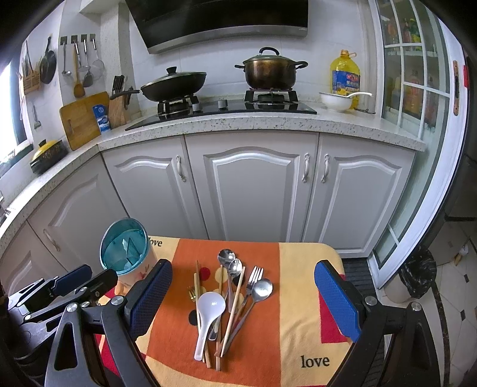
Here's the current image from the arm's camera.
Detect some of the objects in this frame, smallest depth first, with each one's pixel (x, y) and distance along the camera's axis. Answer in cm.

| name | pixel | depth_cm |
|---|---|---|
| white spoon | [210, 305] | 31.9 |
| metal spoon | [262, 289] | 34.7 |
| silver fork | [256, 274] | 38.2 |
| metal spoon | [234, 269] | 39.3 |
| metal spoon | [225, 256] | 41.2 |
| white bowl | [337, 103] | 55.7 |
| brown cooking pot | [277, 71] | 56.0 |
| black wok | [174, 85] | 60.6 |
| yellow oil bottle | [345, 76] | 62.9 |
| black gas stove | [274, 101] | 67.4 |

